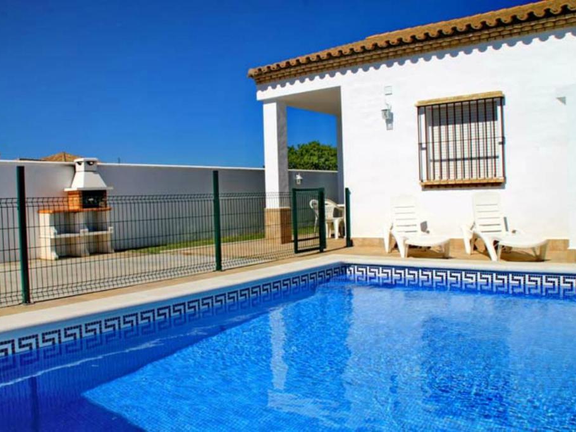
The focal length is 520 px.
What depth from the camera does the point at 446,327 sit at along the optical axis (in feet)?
19.5

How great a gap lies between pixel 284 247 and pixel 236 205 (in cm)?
521

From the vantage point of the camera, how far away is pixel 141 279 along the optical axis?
319 inches

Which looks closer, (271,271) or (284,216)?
(271,271)

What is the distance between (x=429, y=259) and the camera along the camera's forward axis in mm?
8917

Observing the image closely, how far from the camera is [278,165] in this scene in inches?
507

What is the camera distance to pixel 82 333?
18.3ft

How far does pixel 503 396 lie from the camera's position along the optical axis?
12.9 feet

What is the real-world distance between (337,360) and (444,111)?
7.32 m

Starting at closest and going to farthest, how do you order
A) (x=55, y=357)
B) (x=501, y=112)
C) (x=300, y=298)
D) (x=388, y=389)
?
1. (x=388, y=389)
2. (x=55, y=357)
3. (x=300, y=298)
4. (x=501, y=112)

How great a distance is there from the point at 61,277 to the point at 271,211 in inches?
214

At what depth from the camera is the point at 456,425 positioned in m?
3.48

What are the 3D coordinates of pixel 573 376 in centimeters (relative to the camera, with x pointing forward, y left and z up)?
(427, -236, -133)

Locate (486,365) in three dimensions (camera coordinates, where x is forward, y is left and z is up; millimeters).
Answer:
(4669, -1793, -1347)

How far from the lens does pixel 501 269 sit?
7838 mm

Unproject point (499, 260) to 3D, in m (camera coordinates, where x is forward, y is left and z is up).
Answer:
(8.70, -3.56, -0.76)

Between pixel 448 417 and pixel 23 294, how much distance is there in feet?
17.0

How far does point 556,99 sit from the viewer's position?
9.47 m

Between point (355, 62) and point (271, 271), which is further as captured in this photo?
point (355, 62)

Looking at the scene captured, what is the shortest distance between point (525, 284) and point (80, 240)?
9655mm

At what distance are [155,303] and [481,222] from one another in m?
6.44

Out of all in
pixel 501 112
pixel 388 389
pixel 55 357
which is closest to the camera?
pixel 388 389

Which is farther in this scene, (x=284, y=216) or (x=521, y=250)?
(x=284, y=216)
